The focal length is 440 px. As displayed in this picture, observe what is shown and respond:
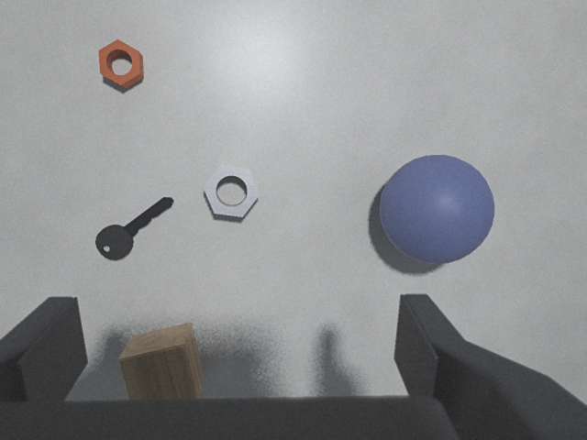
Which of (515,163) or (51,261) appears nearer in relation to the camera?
(51,261)

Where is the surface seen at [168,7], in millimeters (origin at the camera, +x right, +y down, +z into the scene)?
(-65, -110, 230)

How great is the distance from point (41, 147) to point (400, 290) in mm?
213

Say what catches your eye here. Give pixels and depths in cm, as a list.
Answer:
- ball [437,209]: 20.3 cm
- key [126,234]: 23.7 cm
- nut [229,207]: 23.2 cm
- cube [162,365]: 21.8 cm

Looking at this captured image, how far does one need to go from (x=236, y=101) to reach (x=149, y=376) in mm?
149

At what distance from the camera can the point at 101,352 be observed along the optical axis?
246 millimetres

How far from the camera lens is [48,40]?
22.4 cm

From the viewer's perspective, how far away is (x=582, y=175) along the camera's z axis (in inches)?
10.61

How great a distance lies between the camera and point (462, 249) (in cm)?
21.2

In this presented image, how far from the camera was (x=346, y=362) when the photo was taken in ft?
0.870

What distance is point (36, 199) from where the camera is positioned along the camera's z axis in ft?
0.764

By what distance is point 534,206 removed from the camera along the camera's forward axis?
0.268 meters

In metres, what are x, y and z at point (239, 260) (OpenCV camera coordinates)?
(-0.030, 0.023, 0.250)

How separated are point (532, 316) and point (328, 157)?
0.164 m

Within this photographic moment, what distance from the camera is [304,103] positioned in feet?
0.800

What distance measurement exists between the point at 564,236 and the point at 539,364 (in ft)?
0.273
